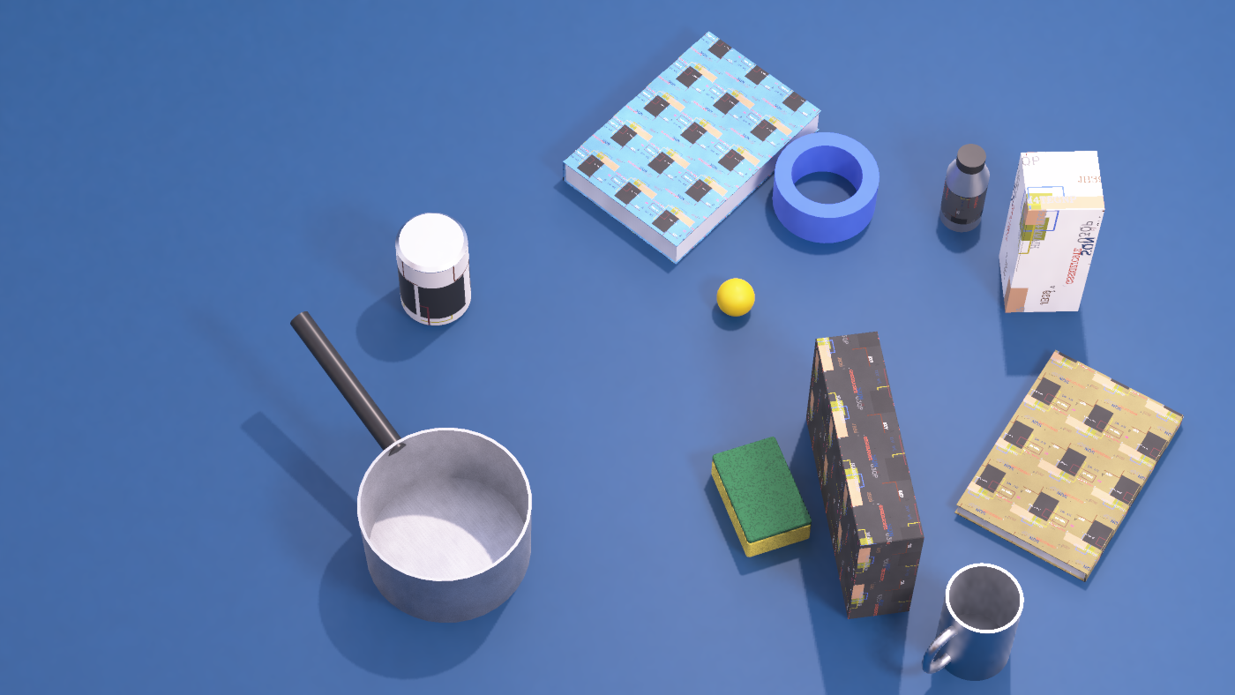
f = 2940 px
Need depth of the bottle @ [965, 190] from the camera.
3.08 m
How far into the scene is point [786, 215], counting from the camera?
3.12 m
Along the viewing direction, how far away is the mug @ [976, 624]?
2.89 m
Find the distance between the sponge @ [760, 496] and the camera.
2.93 m
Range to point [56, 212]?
3.15 m
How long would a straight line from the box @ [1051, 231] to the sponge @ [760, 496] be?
0.40 m
